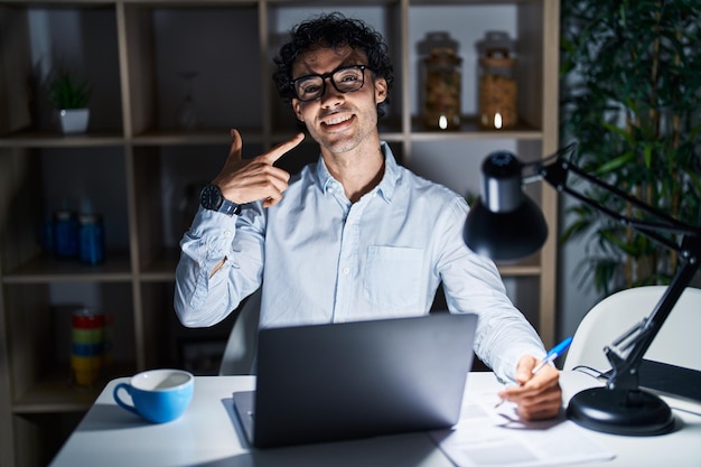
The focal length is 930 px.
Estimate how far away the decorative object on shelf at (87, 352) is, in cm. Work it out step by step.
Endpoints: (88, 308), (86, 386)
Actual size: about 25.7 cm
Size in pixels = sqrt((88 - 86)^2 + (386 - 308)^2) = 78 px
Depth = focal length * actual size / size in pixels = 930 * 25.7 / 78 = 306.4 cm
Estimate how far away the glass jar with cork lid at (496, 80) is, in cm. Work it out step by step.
Endpoints: (494, 30), (499, 129)
Actual size: about 32.2 cm
Size in pixels = sqrt((499 - 494)^2 + (129 - 30)^2) = 99 px
Depth = focal length * actual size / size in pixels = 930 * 32.2 / 99 = 302.5 cm
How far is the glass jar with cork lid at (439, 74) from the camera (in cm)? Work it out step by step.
Endpoints: (438, 31), (441, 129)
Actual size: about 31.7 cm
Size in pixels = sqrt((441 - 438)^2 + (129 - 31)^2) = 98 px
Depth = focal length * actual size / size in pixels = 930 * 31.7 / 98 = 300.8 cm
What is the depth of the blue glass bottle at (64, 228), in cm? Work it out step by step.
Endpoints: (64, 197), (64, 258)
Actual size: about 20.6 cm
Size in pixels = 258 - 197 = 61 px
Depth = focal length * actual size / size in pixels = 930 * 20.6 / 61 = 314.1 cm
